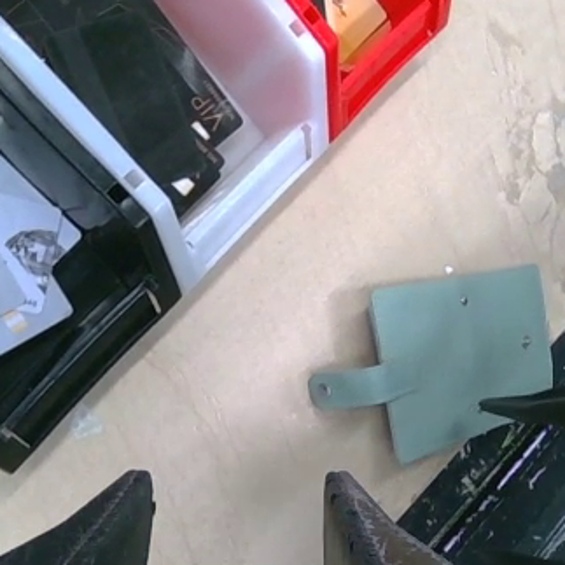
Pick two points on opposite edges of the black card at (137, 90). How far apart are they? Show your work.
Real size: about 9.4 cm
Endpoints: (81, 26), (210, 172)
Size in pixels = sqrt((210 - 81)^2 + (172 - 26)^2) = 195 px
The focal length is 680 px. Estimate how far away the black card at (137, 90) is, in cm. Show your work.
Distance = focal length * real size / size in pixels = 680 * 9.4 / 195 = 32.8 cm
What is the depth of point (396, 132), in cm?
43.5
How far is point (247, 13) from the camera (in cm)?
32.5
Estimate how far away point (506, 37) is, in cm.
47.3
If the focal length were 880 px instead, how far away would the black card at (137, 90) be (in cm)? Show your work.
Distance = focal length * real size / size in pixels = 880 * 9.4 / 195 = 42.4 cm
